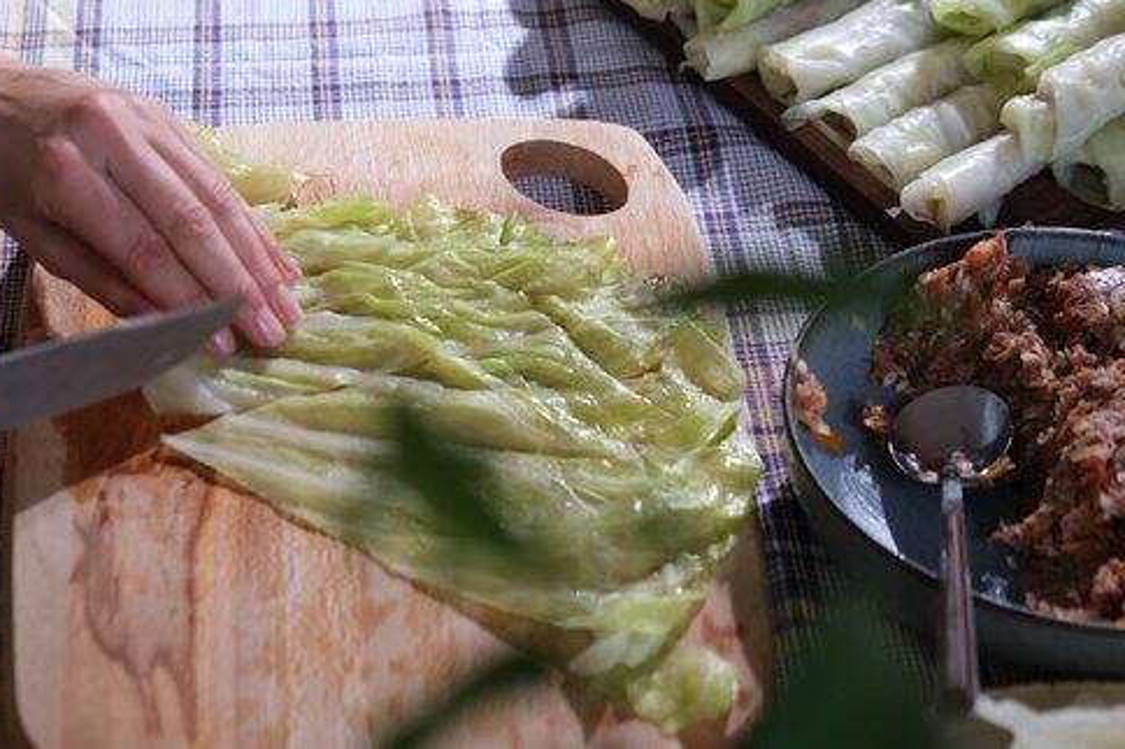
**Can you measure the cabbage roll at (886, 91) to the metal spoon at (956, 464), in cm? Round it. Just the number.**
25

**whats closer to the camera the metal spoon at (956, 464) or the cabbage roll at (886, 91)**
metal spoon

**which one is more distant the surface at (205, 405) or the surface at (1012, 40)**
surface at (1012, 40)

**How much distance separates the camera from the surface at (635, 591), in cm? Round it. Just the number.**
78

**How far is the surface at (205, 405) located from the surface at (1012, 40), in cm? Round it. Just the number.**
41

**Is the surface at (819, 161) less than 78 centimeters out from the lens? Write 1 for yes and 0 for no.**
0

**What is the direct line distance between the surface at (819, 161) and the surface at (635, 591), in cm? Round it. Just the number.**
29

